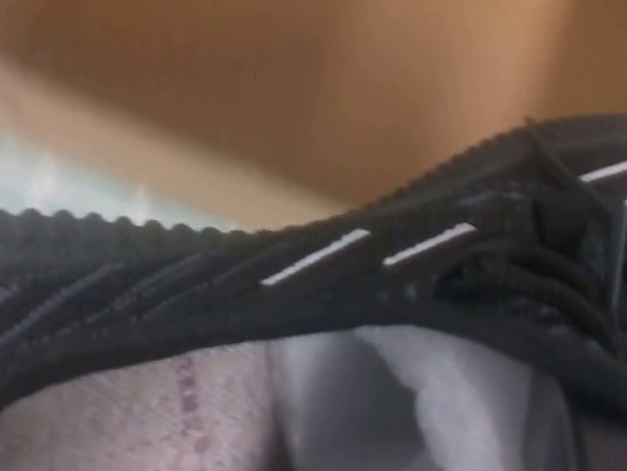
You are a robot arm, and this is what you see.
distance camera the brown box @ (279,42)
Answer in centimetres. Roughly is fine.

about 42 centimetres

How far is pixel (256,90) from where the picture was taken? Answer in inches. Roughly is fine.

about 16 inches

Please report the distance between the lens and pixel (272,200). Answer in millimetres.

about 313 millimetres

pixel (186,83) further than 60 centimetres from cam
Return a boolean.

false

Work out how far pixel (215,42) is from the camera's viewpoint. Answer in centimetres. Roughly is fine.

about 41 centimetres

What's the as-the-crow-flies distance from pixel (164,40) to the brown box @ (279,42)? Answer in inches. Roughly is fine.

about 2 inches

